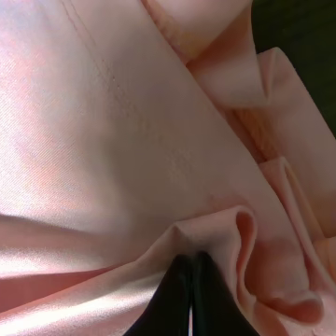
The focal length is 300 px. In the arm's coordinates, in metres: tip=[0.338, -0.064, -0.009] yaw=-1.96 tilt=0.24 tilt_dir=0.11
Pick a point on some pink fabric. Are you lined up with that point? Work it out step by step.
Pink fabric: at (83, 140)
Spot straight below the gripper: (193, 271)
Error right in the picture ≈ -0.035 m
Error up in the picture ≈ 0.042 m
Picture right, in the arm's axes = (cos(yaw), sin(yaw)) = (cos(-1.96), sin(-1.96)) = (-0.379, -0.925)
Picture up, in the arm's axes = (-sin(yaw), cos(yaw)) = (0.925, -0.379)
Move = error right × picture right + error up × picture up = -0.035 × (-0.379, -0.925) + 0.042 × (0.925, -0.379) = (0.052, 0.016) m
Goal = tip + move = (0.338, -0.064) + (0.052, 0.016) = (0.390, -0.048) m
Distance to move = √(0.052² + 0.016²) = 0.054 m
Lined up (within 0.02 m)? 0.054 ≥ 0.02, so no
